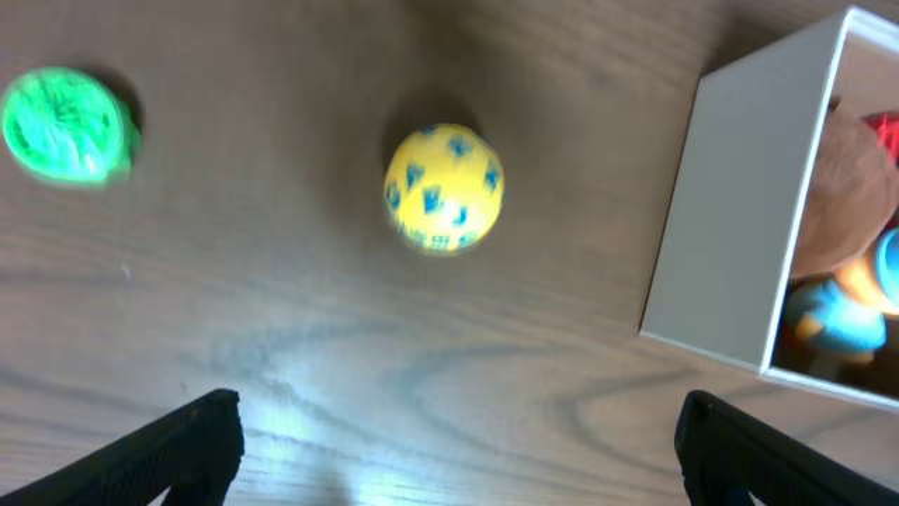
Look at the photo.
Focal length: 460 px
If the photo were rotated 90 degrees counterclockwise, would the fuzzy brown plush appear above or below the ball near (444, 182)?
above
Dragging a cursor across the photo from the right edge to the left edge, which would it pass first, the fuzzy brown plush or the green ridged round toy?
the fuzzy brown plush
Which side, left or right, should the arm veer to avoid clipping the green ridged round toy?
right
